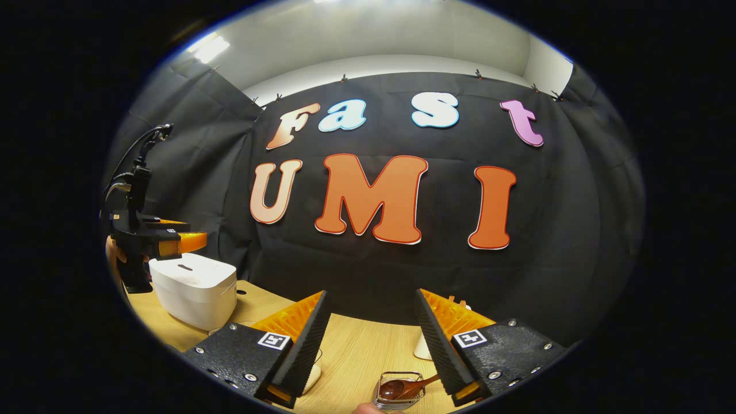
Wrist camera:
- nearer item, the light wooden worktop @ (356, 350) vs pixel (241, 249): light wooden worktop @ (356, 350)
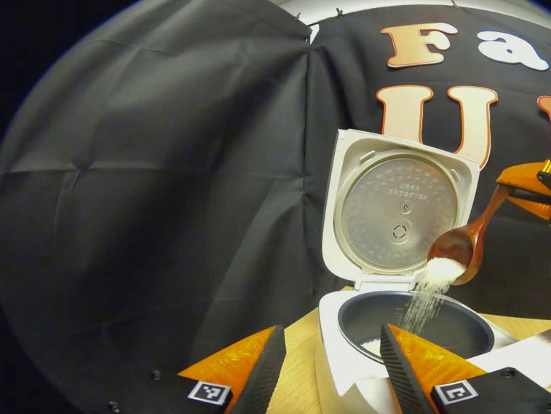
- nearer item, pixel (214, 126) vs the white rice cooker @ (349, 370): white rice cooker @ (349, 370)
